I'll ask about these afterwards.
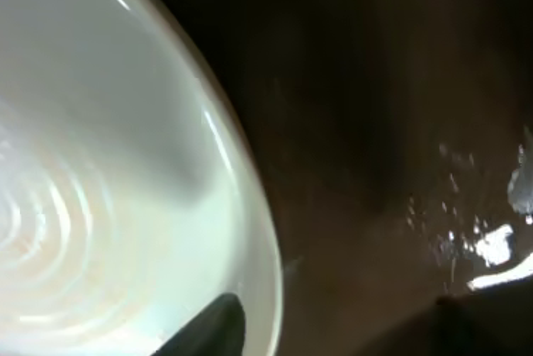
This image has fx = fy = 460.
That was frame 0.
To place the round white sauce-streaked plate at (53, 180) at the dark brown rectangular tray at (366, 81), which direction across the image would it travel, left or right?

right

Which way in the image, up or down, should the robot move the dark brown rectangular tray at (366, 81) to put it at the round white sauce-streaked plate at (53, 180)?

down

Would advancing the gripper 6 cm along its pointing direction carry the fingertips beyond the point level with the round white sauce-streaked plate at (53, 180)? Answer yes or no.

yes

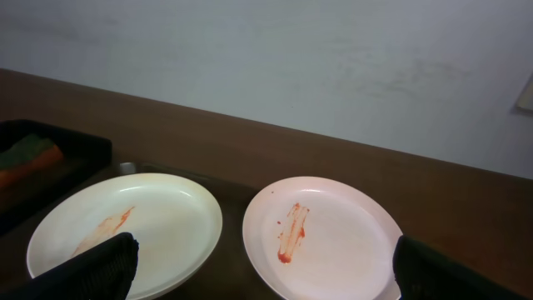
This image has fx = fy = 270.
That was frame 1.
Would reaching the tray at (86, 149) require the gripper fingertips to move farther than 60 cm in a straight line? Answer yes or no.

no

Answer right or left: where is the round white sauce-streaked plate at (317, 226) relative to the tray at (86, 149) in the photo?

right

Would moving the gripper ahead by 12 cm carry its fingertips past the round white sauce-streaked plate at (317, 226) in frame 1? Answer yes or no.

no

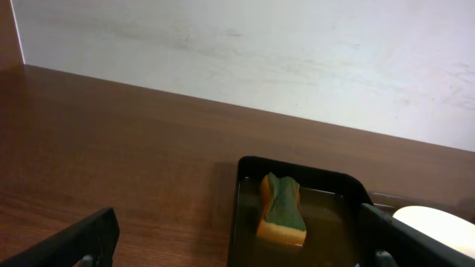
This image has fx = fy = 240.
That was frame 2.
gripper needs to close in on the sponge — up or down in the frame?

down

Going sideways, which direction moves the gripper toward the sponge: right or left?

right

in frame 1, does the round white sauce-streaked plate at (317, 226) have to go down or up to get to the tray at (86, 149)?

up

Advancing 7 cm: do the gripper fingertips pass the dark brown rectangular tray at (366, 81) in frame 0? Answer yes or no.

yes

